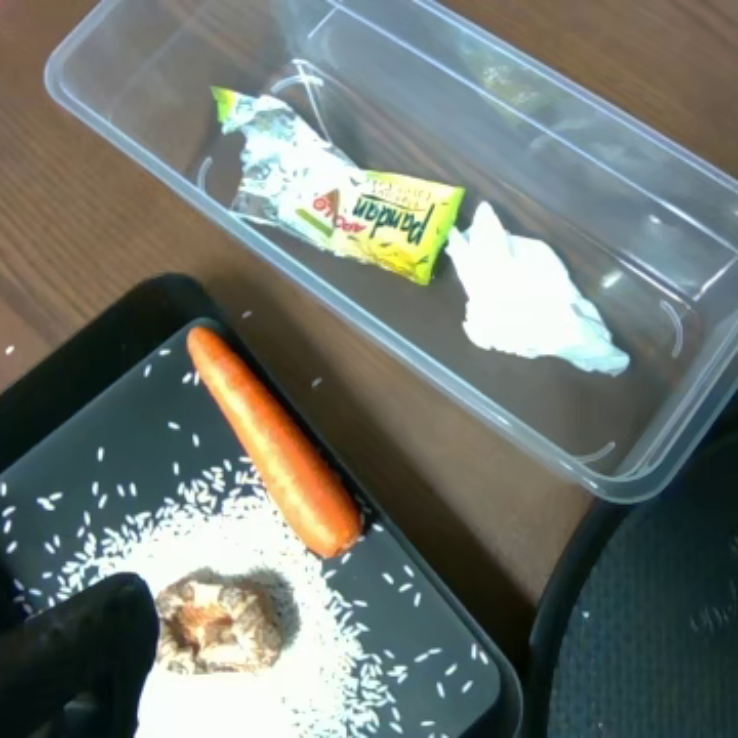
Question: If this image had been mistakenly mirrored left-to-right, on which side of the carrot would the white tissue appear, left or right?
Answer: left

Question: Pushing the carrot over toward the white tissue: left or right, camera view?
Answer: right

